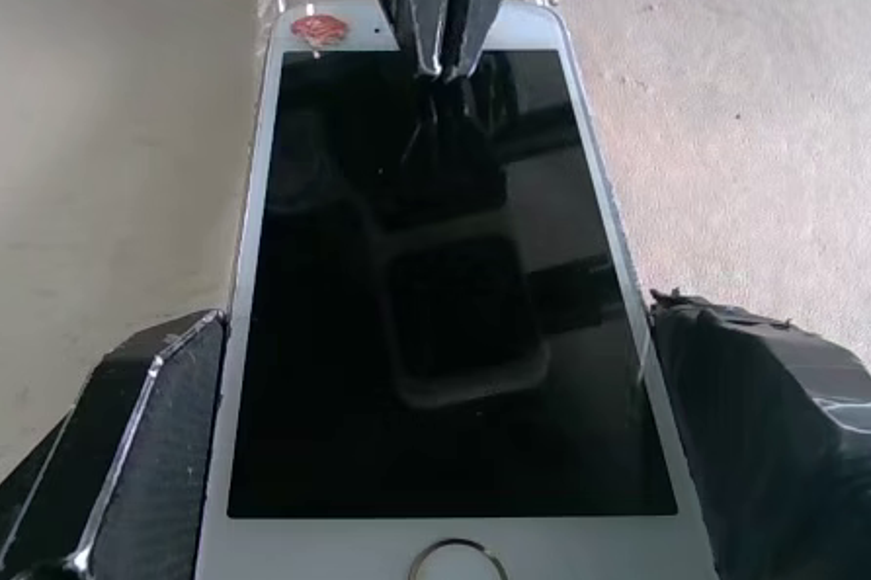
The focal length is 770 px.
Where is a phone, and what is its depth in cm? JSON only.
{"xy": [450, 497], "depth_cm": 8.3}
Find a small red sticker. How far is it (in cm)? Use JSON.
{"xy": [321, 32], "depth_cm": 14.0}
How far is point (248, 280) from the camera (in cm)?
10.4
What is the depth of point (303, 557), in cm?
8.0
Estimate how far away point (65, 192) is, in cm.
14.6
